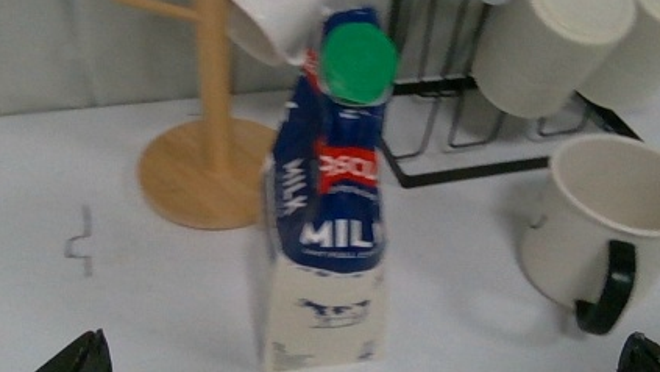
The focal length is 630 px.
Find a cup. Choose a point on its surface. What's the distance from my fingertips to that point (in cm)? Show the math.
Where the fingertips would meet: at (350, 337), depth: about 10.2 cm
Cup: at (620, 205), depth: about 43.5 cm
Forward = object depth - fingertip depth = 43.5 - 10.2 = 33.3 cm
Right of the fingertips: about 21.9 cm
Down from the fingertips: about -2.2 cm
Straight-line distance = sqrt(forward^2 + right^2 + down^2) = sqrt(33.3^2 + 21.9^2 + (-2.2)^2) = 39.9 cm
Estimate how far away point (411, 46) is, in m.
0.561
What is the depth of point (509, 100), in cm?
46.7
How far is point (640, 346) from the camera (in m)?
0.096
